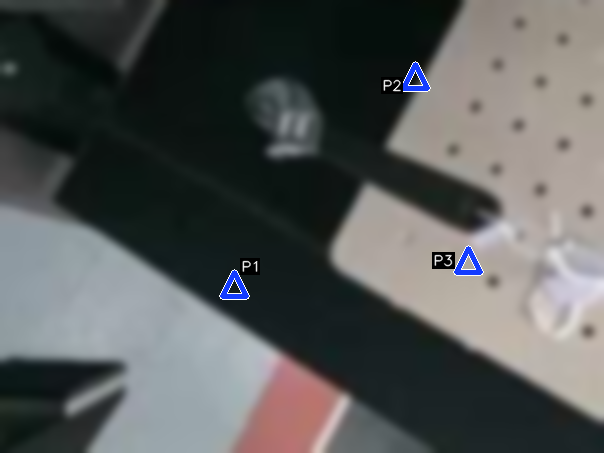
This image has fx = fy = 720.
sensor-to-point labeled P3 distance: 15.7 inches
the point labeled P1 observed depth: 20.2 inches
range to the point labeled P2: 18.0 inches
